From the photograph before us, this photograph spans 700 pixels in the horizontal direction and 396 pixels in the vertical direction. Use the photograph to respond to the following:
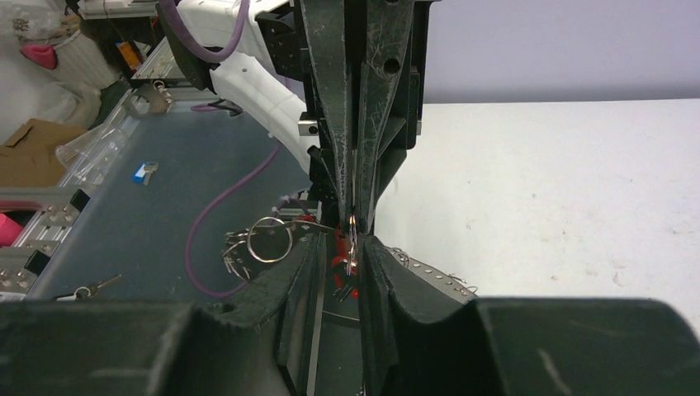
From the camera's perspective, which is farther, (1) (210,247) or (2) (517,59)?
(2) (517,59)

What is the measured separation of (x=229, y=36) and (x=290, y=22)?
5.25 inches

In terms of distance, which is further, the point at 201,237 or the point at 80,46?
the point at 80,46

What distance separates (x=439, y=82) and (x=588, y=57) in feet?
0.842

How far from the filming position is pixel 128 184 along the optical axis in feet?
2.126

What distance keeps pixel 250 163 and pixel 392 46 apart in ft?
1.692

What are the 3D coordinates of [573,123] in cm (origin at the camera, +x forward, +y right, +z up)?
(63.3, 40.3, 13.2)

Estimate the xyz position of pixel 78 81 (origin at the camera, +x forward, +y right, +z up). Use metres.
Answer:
(2.265, -1.719, 0.744)

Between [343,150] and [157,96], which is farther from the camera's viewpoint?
[157,96]

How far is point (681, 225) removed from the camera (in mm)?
494

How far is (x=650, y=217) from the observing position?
1.662 feet

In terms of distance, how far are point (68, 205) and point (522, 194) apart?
2.462ft

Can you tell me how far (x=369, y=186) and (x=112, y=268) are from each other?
0.535 m

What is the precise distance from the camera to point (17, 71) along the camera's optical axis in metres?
2.042

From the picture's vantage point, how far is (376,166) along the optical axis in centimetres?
18.1

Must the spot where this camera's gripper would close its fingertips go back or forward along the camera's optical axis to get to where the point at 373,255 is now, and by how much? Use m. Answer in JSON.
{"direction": "back", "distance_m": 0.033}

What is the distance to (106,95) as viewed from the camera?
237.5 cm

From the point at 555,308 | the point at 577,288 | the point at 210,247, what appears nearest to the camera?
the point at 555,308

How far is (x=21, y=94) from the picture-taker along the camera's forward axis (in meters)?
2.059

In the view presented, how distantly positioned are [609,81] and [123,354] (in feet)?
2.734

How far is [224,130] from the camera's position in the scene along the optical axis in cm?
71.2

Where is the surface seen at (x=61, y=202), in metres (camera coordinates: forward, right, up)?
(0.608, -0.491, -0.009)

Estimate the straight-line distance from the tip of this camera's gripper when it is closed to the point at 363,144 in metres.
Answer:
0.050

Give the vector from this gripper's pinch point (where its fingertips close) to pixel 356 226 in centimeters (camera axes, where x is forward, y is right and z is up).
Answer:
(2.2, 0.7, 0.4)

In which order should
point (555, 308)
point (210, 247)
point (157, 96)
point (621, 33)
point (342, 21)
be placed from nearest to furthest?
point (555, 308) < point (342, 21) < point (210, 247) < point (621, 33) < point (157, 96)

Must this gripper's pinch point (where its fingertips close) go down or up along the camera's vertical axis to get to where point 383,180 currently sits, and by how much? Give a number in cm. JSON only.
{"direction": "up", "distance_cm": 2.8}

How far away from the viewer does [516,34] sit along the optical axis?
0.600 metres
